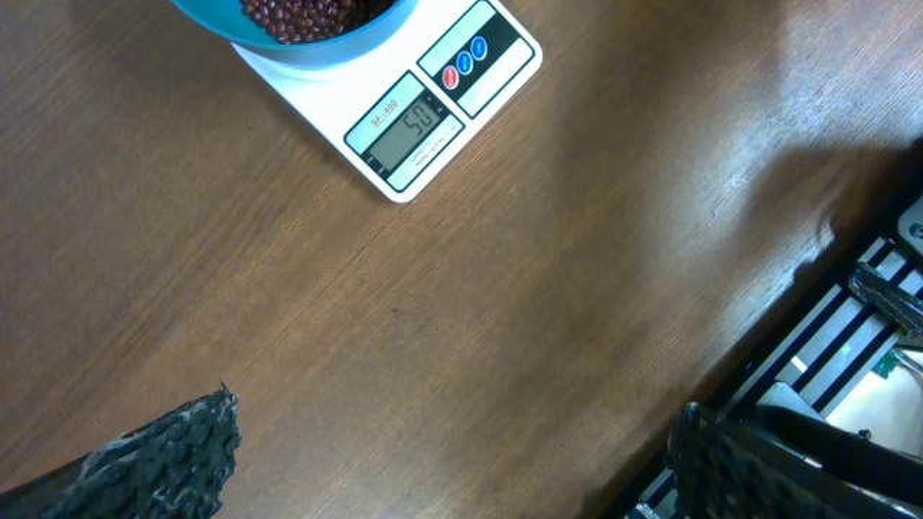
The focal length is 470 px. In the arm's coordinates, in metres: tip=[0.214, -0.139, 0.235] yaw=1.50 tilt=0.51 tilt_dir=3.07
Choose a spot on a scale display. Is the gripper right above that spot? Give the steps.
Scale display: at (407, 127)
Where the gripper would land: (460, 324)
Gap right in the image: about -0.039 m
Gap up in the image: about 0.138 m
Image right, in the arm's axes = (cos(yaw), sin(yaw)) = (cos(1.50), sin(1.50)) = (0.071, 0.997)
Image up, in the arm's axes = (-sin(yaw), cos(yaw)) = (-0.997, 0.071)
Move = gap right * image right + gap up * image up = -0.039 * (0.071, 0.997) + 0.138 * (-0.997, 0.071) = (-0.140, -0.029) m
Goal = tip + move = (0.214, -0.139) + (-0.140, -0.029) = (0.074, -0.168) m
Length of the move = sqrt((-0.140)^2 + (-0.029)^2) = 0.143 m
Lined up (within 0.02 m)? 0.143 >= 0.02, so no
